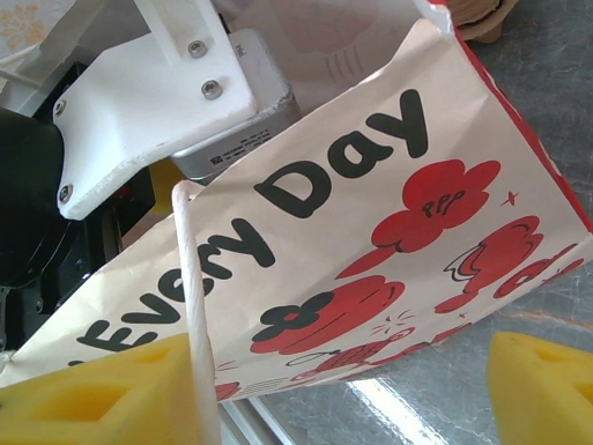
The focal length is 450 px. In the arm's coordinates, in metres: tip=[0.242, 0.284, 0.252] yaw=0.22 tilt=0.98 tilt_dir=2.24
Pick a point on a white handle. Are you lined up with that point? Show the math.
White handle: at (193, 291)
Where the gripper would land, going straight down: (559, 361)
Gap right in the image ≈ -0.014 m
Gap up in the image ≈ 0.010 m
Image right, in the arm's axes = (cos(yaw), sin(yaw)) = (cos(0.22), sin(0.22)) = (0.976, 0.218)
Image up, in the arm's axes = (-sin(yaw), cos(yaw)) = (-0.218, 0.976)
Move = gap right × image right + gap up × image up = -0.014 × (0.976, 0.218) + 0.010 × (-0.218, 0.976) = (-0.016, 0.007) m
Goal = tip + move = (0.242, 0.284) + (-0.016, 0.007) = (0.226, 0.291) m
Distance to move = √((-0.016)² + 0.007²) = 0.017 m
Lined up (within 0.02 m)? 0.017 < 0.02, so yes
